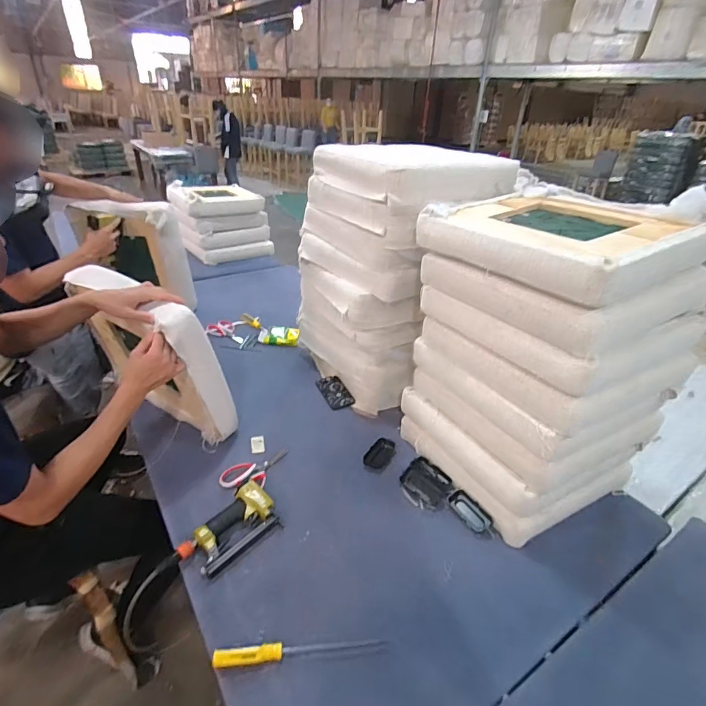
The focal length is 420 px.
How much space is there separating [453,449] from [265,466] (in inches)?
19.75

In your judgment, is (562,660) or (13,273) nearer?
(562,660)

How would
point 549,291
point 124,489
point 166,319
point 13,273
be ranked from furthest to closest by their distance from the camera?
point 124,489, point 13,273, point 166,319, point 549,291

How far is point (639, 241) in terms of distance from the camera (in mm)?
790

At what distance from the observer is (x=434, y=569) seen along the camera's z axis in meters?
0.91

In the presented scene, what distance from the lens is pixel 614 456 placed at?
39.65 inches

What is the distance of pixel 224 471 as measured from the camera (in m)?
1.11

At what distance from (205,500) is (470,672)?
0.68m

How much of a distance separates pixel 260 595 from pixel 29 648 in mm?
1224

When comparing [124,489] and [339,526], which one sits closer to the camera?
[339,526]

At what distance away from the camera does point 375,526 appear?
3.229 ft

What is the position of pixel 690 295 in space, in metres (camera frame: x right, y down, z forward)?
(0.681, -0.116, 0.854)

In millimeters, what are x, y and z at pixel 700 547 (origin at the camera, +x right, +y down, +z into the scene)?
(780, 437, 952)

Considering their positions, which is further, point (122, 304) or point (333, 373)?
point (333, 373)

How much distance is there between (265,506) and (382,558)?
0.29 metres

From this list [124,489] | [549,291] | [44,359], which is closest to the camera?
[549,291]

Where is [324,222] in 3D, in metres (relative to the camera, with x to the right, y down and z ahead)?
(-0.086, -0.396, 1.289)

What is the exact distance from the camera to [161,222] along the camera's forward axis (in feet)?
5.63

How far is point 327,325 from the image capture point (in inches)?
57.50

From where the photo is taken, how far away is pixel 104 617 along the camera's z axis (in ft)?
3.91

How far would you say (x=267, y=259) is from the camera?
113.05 inches

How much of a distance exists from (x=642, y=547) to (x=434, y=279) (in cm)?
78.6

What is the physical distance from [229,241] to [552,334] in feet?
7.50
